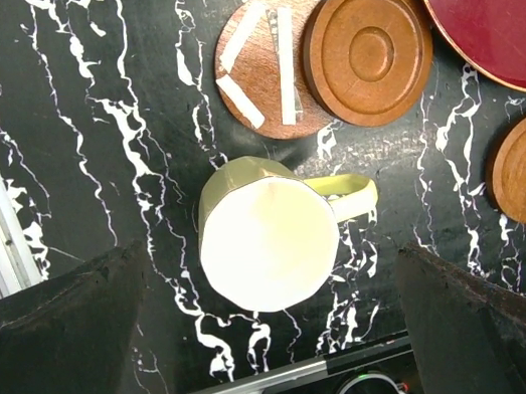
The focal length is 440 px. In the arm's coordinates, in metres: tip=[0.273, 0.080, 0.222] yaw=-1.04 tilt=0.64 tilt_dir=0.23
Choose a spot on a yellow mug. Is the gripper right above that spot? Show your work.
Yellow mug: pixel (268, 216)
Spot straight below the gripper: (232, 178)
Offset right in the picture: about 0.018 m
Offset up in the picture: about -0.021 m
Picture right, in the arm's axes = (cos(yaw), sin(yaw)) = (cos(-1.04), sin(-1.04)) = (0.506, -0.862)
Picture up, in the arm's axes = (-sin(yaw), cos(yaw)) = (0.862, 0.506)
Move = offset right * picture right + offset up * picture up = 0.018 * (0.506, -0.862) + (-0.021) * (0.862, 0.506) = (-0.009, -0.026) m
Target = tip + move = (0.273, 0.080) + (-0.009, -0.026) = (0.264, 0.054) m
Distance to move = sqrt((-0.009)^2 + (-0.026)^2) = 0.028 m
Lined up (within 0.02 m)? 0.028 >= 0.02, so no
